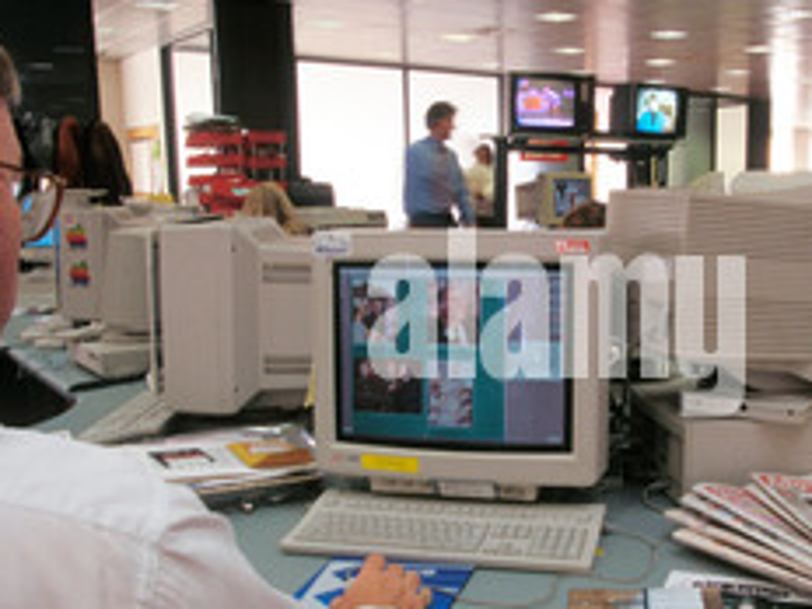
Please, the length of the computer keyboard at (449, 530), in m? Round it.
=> 0.4
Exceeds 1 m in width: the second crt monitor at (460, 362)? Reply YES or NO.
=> NO.
